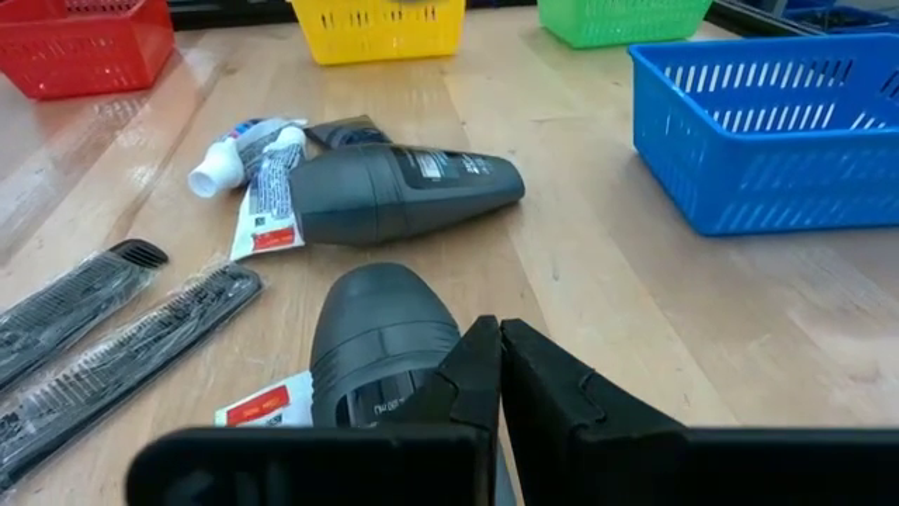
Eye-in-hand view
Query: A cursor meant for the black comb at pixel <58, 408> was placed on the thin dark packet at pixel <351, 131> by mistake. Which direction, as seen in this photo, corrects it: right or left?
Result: left
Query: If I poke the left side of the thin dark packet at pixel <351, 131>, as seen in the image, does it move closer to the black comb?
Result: no
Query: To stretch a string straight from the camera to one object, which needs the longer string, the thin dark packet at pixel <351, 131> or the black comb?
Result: the thin dark packet
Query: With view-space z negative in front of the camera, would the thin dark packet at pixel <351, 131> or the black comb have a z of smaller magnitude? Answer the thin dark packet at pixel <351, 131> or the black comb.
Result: the black comb
